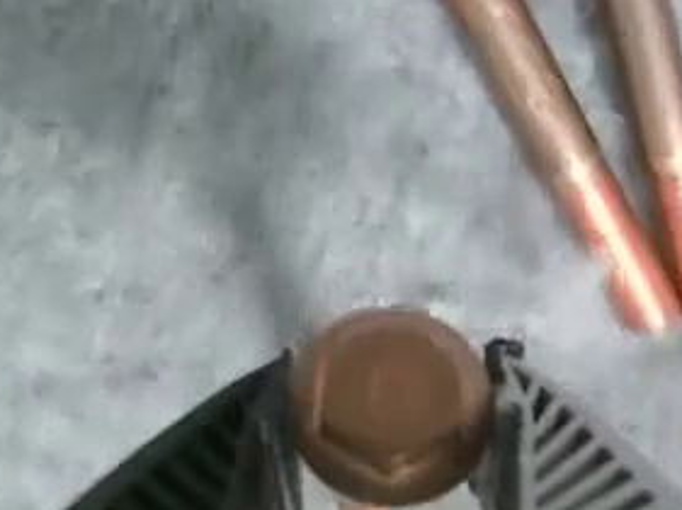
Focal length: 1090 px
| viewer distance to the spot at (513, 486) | 106 millimeters |
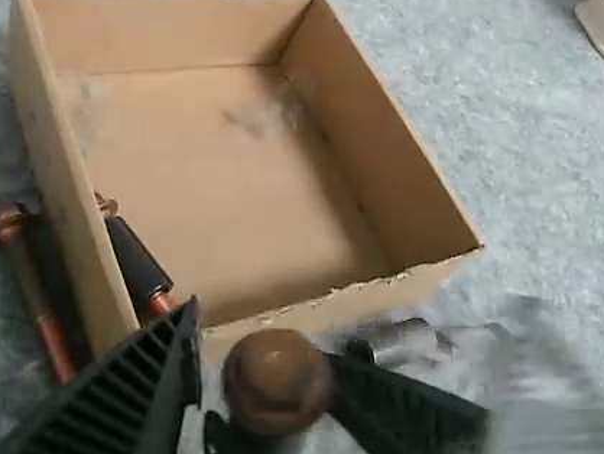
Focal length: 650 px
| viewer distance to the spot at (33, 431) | 89 millimeters |
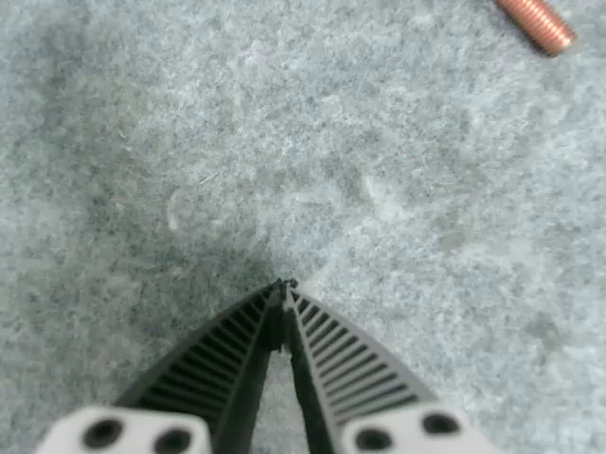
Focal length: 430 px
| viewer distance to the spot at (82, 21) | 155 millimeters |
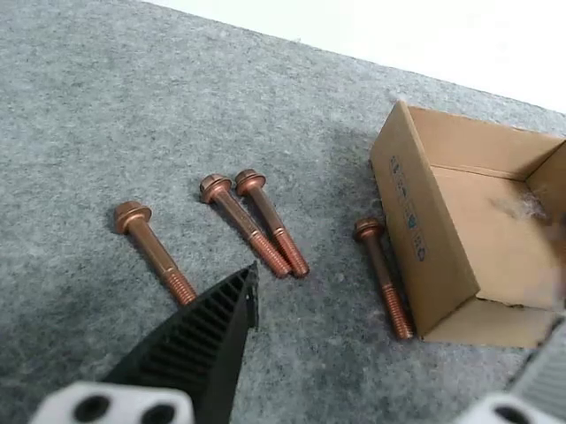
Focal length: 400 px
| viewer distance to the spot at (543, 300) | 258 millimeters |
